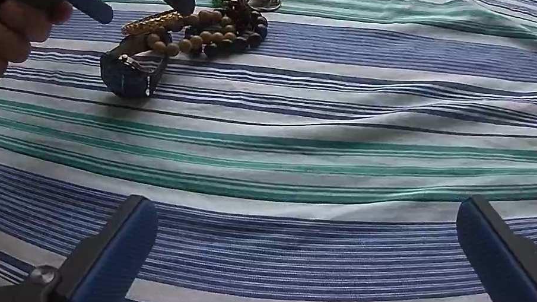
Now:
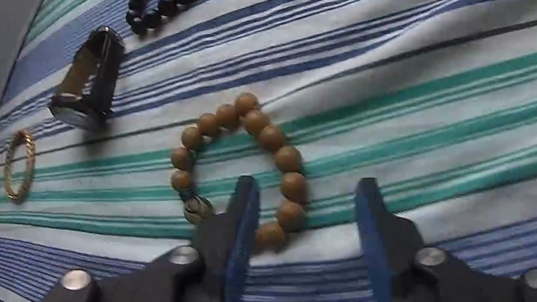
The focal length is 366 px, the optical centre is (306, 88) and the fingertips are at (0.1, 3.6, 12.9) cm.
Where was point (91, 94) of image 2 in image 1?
[154, 71]
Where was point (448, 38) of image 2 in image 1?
[402, 125]
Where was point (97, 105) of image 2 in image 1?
[153, 81]
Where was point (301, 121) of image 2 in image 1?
[307, 142]
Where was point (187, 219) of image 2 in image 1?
[205, 178]
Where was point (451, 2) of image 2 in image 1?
[407, 108]
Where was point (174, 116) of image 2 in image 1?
[210, 113]
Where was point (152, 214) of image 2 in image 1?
[172, 169]
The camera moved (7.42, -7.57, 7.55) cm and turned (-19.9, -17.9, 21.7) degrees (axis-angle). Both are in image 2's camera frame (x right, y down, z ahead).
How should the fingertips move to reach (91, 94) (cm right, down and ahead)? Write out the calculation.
In image 1: (154, 71)
Lens distortion: too large to triangulate
Estimated depth ~ 17.9 cm
Right of the camera ~ -12.0 cm
Down from the camera ~ 0.4 cm
Offset = (right, down, depth) - fingertips = (-12.0, 0.4, 17.9) - (0.1, 3.6, 12.9) = (-12.1, -3.2, 5.0) cm
Between the fingers? no
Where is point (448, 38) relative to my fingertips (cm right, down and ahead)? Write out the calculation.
In image 1: (402, 125)
Lens distortion: small
Corrected for the turn = (402, 125) rotated by (19.9, 17.9, -21.7) degrees = (528, -78)
Shift in y = -78 - 38 = -116 px
Pixels from centre = -78 - 88 = -166 px
Depth = (focal length * move down - pixels from centre * move ahead) / shift = (366 * (-7.57) - (-166) * 7.55) / (-116) = (-2770.62 - (-1253.3)) / (-116) = -1517.32 / (-116) = 13.1 cm
Right of the camera ~ 5.4 cm
Down from the camera ~ -1.9 cm
Offset = (right, down, depth) - fingertips = (5.4, -1.9, 13.1) - (0.1, 3.6, 12.9) = (5.3, -5.5, 0.2) cm
Between the fingers? no
